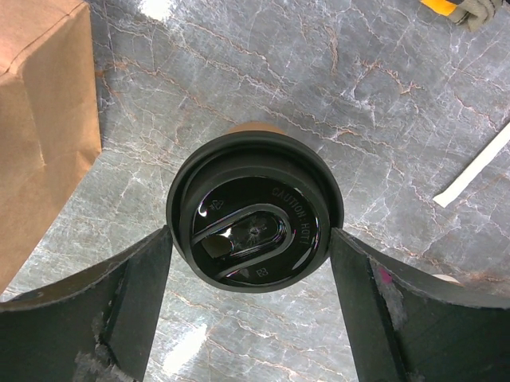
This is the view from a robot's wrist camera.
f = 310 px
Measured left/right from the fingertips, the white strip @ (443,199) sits 157 millimeters to the right.
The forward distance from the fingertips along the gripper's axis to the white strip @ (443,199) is 77 millimeters.
